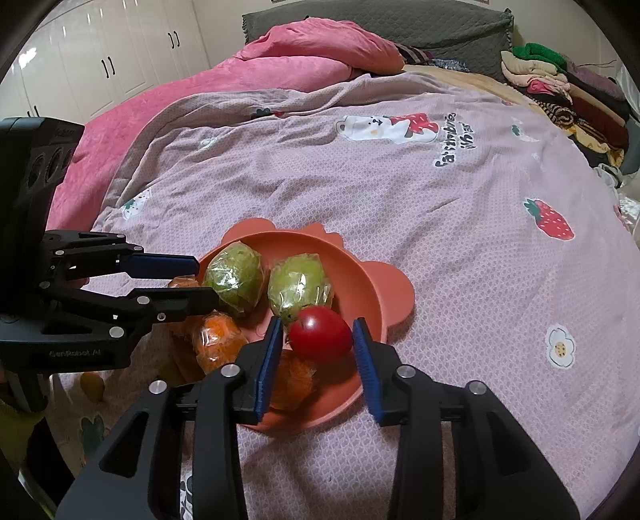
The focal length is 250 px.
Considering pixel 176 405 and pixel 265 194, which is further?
pixel 265 194

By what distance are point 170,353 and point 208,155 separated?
0.297 m

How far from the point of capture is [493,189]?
0.663ft

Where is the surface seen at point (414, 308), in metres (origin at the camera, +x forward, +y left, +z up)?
(0.146, -0.062, -0.028)

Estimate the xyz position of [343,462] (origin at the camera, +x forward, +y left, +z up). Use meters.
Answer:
(0.094, -0.014, -0.101)

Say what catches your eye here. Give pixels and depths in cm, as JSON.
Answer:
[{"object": "pink duvet", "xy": [304, 60], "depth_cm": 49.1}, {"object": "red tomato", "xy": [320, 340], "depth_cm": 10.8}]

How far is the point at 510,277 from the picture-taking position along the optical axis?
0.140m

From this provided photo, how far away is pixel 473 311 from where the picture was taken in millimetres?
134

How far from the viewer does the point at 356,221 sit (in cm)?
19.4

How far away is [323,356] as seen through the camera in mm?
110

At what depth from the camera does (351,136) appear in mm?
310

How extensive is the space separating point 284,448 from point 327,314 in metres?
0.080

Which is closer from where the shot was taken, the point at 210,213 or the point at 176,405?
the point at 176,405

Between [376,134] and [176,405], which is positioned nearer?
[176,405]

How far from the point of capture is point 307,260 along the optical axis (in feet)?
0.506

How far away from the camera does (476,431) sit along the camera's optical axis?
0.046m

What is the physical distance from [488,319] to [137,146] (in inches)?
19.00

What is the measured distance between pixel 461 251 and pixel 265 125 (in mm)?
321
